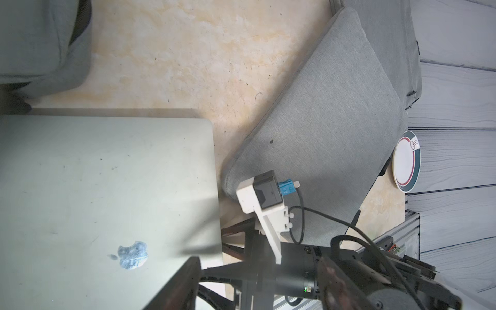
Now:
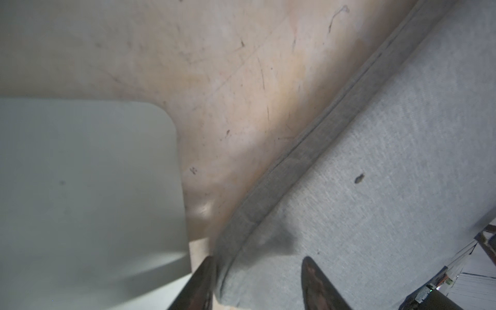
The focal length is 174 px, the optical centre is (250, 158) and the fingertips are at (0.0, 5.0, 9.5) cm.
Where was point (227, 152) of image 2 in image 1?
[225, 139]
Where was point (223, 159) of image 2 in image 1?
[224, 141]
